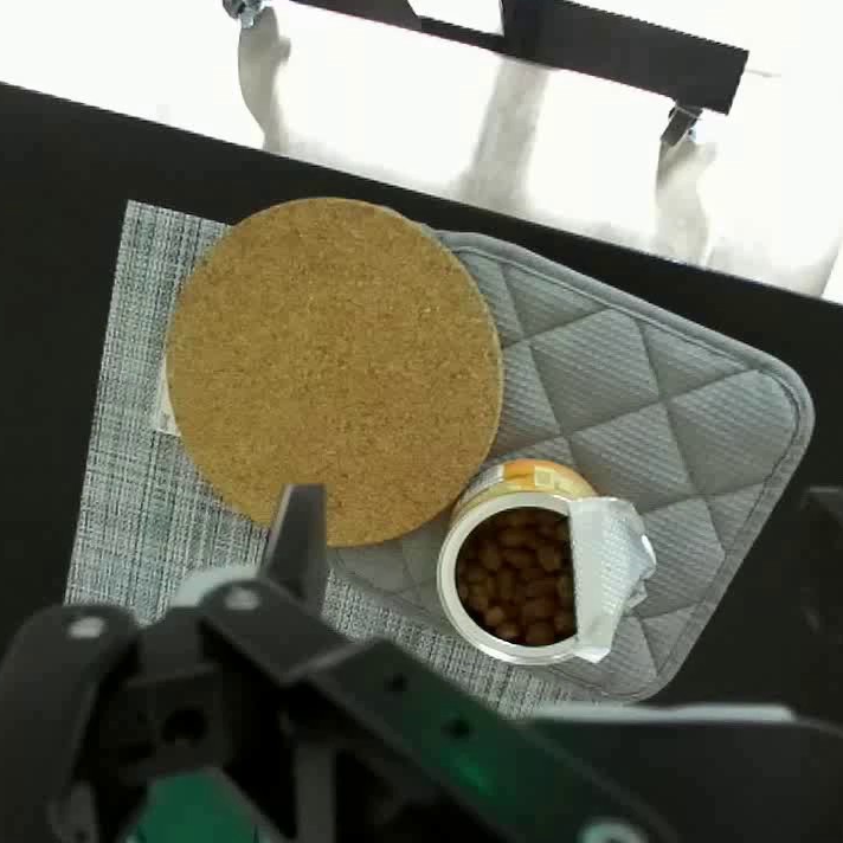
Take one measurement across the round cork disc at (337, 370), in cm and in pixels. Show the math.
Actual size ≈ 18.0 cm
Opposite edges: (172, 318), (497, 421)
Size in the image = √((497 - 172)² + (421 - 318)²) = 341 px
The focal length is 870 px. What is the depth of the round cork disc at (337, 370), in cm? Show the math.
Depth = focal length · actual size / size in the image = 870 · 18.0 / 341 = 45.9 cm
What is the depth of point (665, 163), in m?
1.102
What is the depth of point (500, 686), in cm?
49.2
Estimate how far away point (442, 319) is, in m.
0.423
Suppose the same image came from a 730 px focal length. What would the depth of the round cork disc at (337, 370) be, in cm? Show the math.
Depth = focal length · actual size / size in the image = 730 · 18.0 / 341 = 38.5 cm
